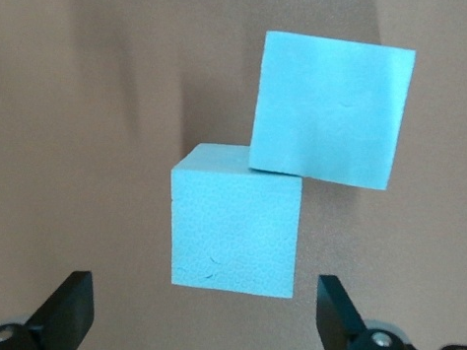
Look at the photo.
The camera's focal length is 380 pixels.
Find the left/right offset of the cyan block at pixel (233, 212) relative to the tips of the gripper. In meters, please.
0.012 to the right
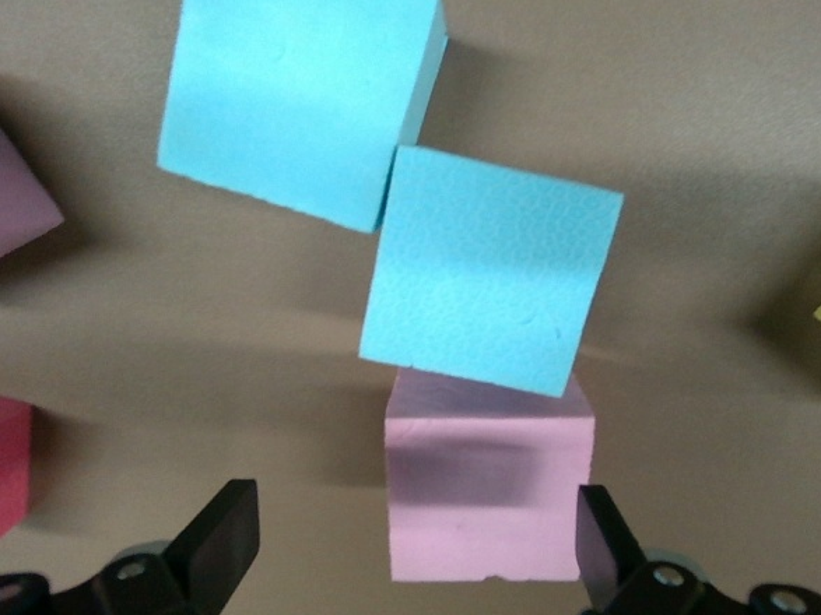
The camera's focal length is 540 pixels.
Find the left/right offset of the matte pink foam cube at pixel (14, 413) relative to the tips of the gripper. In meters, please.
0.168 to the left
